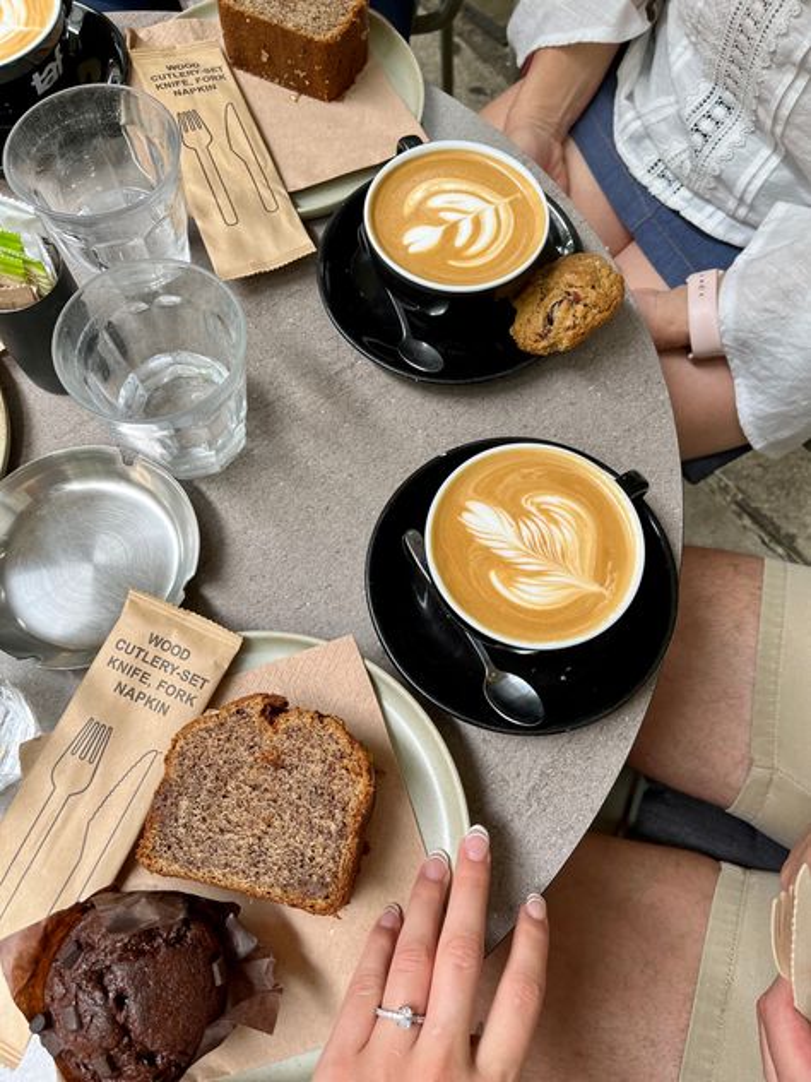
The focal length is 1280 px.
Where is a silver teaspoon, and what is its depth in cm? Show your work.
Location: (495, 678)
Endpoints: (402, 535), (532, 726)
Span in pixels = √((532 − 402)² + (726 − 535)²) = 231 px
Physical span ≈ 10.8 cm
Depth = focal length × physical span / span in pixels = 1280 × 10.8 / 231 = 59.8 cm
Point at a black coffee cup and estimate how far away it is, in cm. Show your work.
Location: (447, 288)
Endpoints: (423, 307), (479, 144)
Span in pixels = √((479 − 423)² + (307 − 144)²) = 172 px
Physical span ≈ 8.8 cm
Depth = focal length × physical span / span in pixels = 1280 × 8.8 / 172 = 65.5 cm
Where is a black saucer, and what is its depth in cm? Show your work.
Location: (548, 671)
Endpoints: (367, 576), (654, 668)
Span in pixels = √((654 − 367)² + (668 − 576)²) = 301 px
Physical span ≈ 14.4 cm
Depth = focal length × physical span / span in pixels = 1280 × 14.4 / 301 = 61.2 cm
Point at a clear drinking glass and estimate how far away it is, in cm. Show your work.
Location: (159, 362)
Endpoints: (103, 273), (224, 466)
Span in pixels = √((224 − 103)² + (466 − 273)²) = 228 px
Physical span ≈ 11.7 cm
Depth = focal length × physical span / span in pixels = 1280 × 11.7 / 228 = 65.7 cm
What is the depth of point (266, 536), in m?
0.65
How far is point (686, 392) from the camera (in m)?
0.82
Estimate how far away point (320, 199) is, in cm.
72.6
